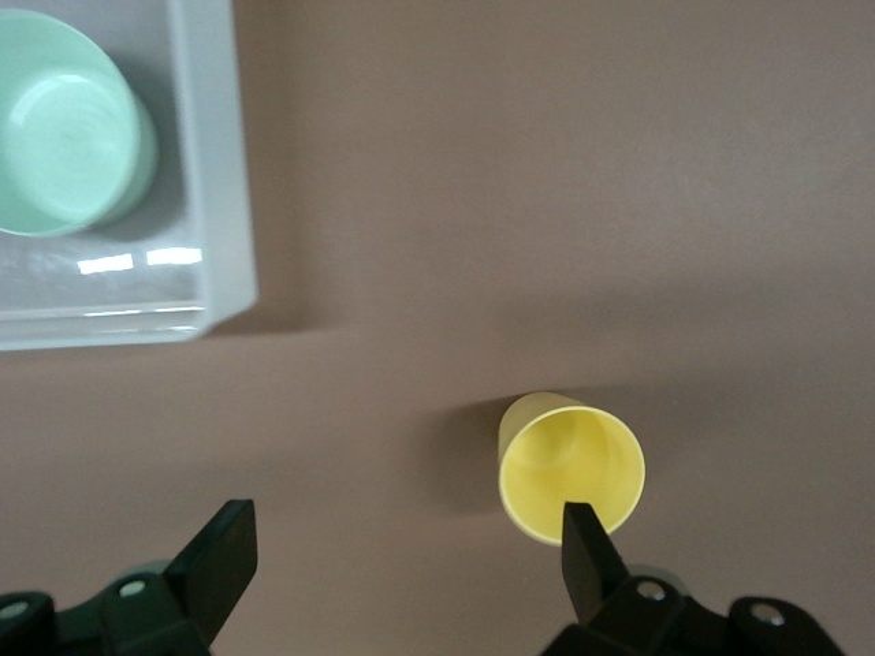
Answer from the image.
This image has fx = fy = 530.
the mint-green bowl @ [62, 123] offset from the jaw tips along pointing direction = 7.2 in.
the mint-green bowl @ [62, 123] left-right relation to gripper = Left.
